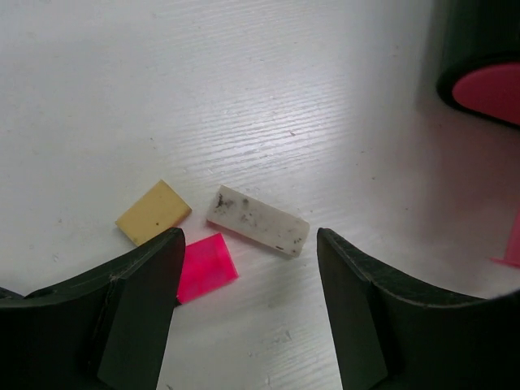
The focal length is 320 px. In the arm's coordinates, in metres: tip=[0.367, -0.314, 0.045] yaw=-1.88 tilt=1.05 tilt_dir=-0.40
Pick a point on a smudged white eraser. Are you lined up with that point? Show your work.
Smudged white eraser: at (257, 222)
Going straight down, the gripper lands at: (245, 235)
Offset right in the picture ≈ 0.006 m
Offset up in the picture ≈ 0.007 m
Picture right, in the arm's axes = (cos(yaw), sin(yaw)) = (cos(-1.88), sin(-1.88)) = (-0.304, -0.953)
Picture up, in the arm's axes = (-sin(yaw), cos(yaw)) = (0.953, -0.304)
Move = offset right * picture right + offset up * picture up = 0.006 * (-0.304, -0.953) + 0.007 * (0.953, -0.304) = (0.005, -0.008) m
New position = tip + move = (0.367, -0.314) + (0.005, -0.008) = (0.372, -0.322) m
Distance to move = sqrt(0.005^2 + (-0.008)^2) = 0.009 m
Lined up (within 0.02 m)? 0.009 < 0.02, so yes
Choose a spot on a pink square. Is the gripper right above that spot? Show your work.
Pink square: at (205, 266)
Going straight down, the gripper lands at: (245, 235)
Offset right in the picture ≈ -0.021 m
Offset up in the picture ≈ -0.016 m
Picture right, in the arm's axes = (cos(yaw), sin(yaw)) = (cos(-1.88), sin(-1.88)) = (-0.304, -0.953)
Picture up, in the arm's axes = (-sin(yaw), cos(yaw)) = (0.953, -0.304)
Move = offset right * picture right + offset up * picture up = -0.021 * (-0.304, -0.953) + (-0.016) * (0.953, -0.304) = (-0.009, 0.025) m
New position = tip + move = (0.367, -0.314) + (-0.009, 0.025) = (0.358, -0.289) m
Distance to move = sqrt((-0.009)^2 + 0.025^2) = 0.027 m
Lined up (within 0.02 m)? 0.027 >= 0.02, so no
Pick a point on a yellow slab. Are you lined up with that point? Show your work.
Yellow slab: at (153, 211)
Going straight down, the gripper lands at: (245, 235)
Offset right in the picture ≈ -0.047 m
Offset up in the picture ≈ 0.012 m
Picture right, in the arm's axes = (cos(yaw), sin(yaw)) = (cos(-1.88), sin(-1.88)) = (-0.304, -0.953)
Picture up, in the arm's axes = (-sin(yaw), cos(yaw)) = (0.953, -0.304)
Move = offset right * picture right + offset up * picture up = -0.047 * (-0.304, -0.953) + 0.012 * (0.953, -0.304) = (0.026, 0.041) m
New position = tip + move = (0.367, -0.314) + (0.026, 0.041) = (0.393, -0.273) m
Distance to move = sqrt(0.026^2 + 0.041^2) = 0.049 m
Lined up (within 0.02 m)? 0.049 >= 0.02, so no
